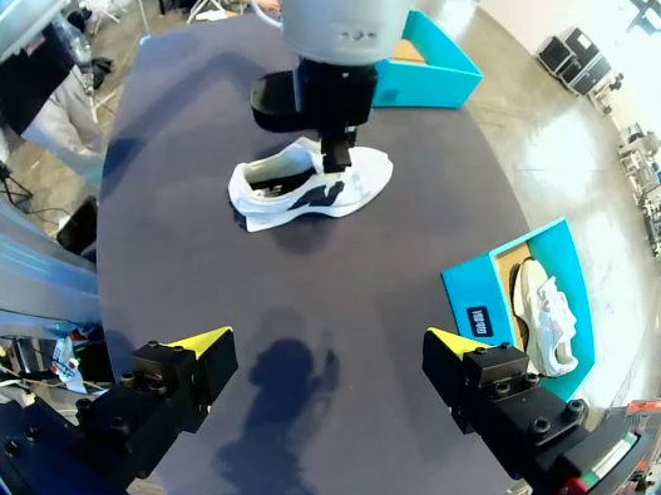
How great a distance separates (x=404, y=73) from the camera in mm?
459

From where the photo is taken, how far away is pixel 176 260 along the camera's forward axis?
0.399 m

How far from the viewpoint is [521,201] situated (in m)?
1.630

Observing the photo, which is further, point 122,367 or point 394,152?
point 394,152

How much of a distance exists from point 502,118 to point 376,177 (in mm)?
2390

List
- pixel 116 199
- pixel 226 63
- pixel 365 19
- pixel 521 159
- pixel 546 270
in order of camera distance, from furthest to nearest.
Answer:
1. pixel 521 159
2. pixel 226 63
3. pixel 546 270
4. pixel 116 199
5. pixel 365 19

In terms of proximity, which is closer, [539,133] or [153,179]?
[153,179]

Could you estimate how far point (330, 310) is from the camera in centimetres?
42.2

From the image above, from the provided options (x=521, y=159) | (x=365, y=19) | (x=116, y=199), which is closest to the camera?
(x=365, y=19)

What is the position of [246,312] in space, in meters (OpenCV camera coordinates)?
(-0.134, 0.105, 0.399)

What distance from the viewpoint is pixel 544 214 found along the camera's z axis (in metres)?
1.659

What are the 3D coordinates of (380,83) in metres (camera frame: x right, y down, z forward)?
(0.110, -0.359, 0.490)

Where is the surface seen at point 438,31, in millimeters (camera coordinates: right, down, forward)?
(329, -651, 551)

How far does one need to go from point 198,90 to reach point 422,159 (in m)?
0.559

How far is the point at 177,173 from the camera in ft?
1.443

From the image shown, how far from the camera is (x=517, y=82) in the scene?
7.436ft

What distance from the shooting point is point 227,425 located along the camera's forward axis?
339mm

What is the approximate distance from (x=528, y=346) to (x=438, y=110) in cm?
63.8

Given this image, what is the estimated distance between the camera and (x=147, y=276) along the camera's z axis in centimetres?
38.1

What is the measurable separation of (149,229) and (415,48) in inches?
37.13

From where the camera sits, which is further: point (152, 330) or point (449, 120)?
point (449, 120)

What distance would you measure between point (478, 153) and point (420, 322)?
1.528 ft

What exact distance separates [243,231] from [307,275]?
13.2 centimetres
